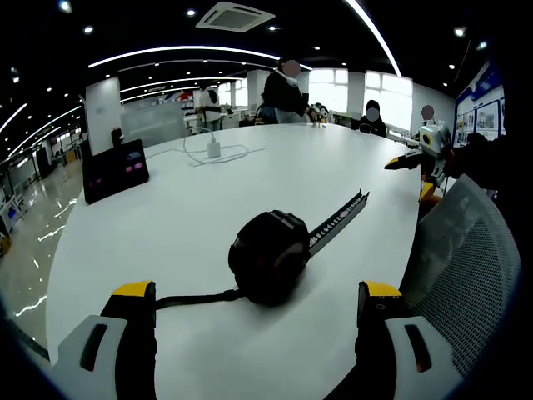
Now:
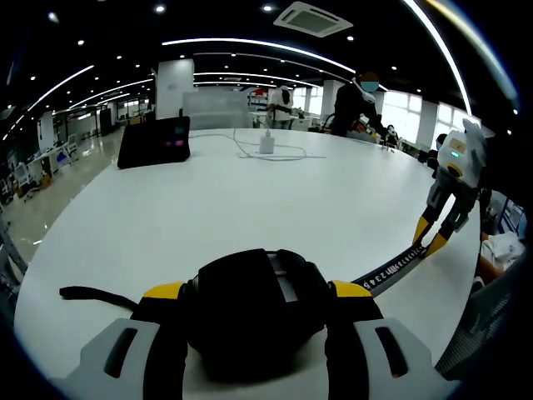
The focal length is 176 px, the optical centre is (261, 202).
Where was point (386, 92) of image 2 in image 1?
[310, 71]
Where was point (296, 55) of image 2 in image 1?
[218, 53]
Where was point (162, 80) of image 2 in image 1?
[91, 105]
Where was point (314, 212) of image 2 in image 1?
[273, 194]
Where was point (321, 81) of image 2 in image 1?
[245, 73]
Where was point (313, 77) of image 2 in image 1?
[236, 71]
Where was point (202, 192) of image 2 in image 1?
[179, 202]
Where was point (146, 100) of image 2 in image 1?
[77, 129]
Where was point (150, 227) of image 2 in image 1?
[152, 242]
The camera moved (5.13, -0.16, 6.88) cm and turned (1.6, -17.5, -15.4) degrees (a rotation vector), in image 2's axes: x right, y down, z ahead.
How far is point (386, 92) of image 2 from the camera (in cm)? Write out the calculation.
Same point in image 1: (310, 71)
Lens distortion: too large to triangulate
Estimated depth ≈ 426.5 cm
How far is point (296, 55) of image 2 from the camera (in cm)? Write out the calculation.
Same point in image 1: (218, 53)
Lens distortion: too large to triangulate
Estimated depth ≈ 375.1 cm
